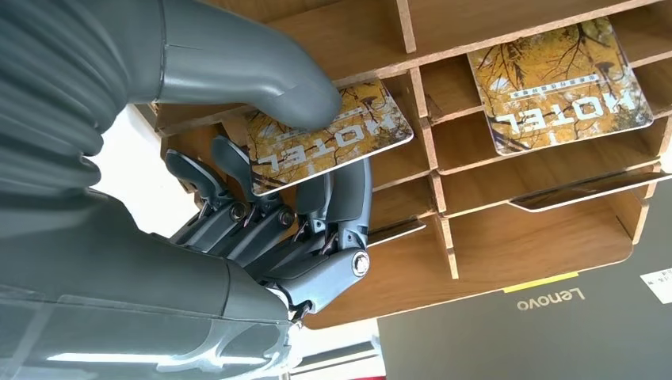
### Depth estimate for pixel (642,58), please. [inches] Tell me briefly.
From the viewpoint of this photo, pixel (642,58) is 4.9 in away.

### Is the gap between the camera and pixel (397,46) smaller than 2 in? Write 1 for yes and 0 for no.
0

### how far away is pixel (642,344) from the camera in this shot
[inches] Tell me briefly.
The camera sees pixel (642,344) at a depth of 10.8 in.

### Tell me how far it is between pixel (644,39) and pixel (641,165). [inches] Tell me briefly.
A string stretched from pixel (644,39) to pixel (641,165) would measure 2.1 in.

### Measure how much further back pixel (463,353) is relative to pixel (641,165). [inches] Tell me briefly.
Subtracting the depth of pixel (641,165) from that of pixel (463,353) gives 7.0 in.

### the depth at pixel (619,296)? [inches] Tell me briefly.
In camera coordinates, pixel (619,296) has a depth of 11.9 in.

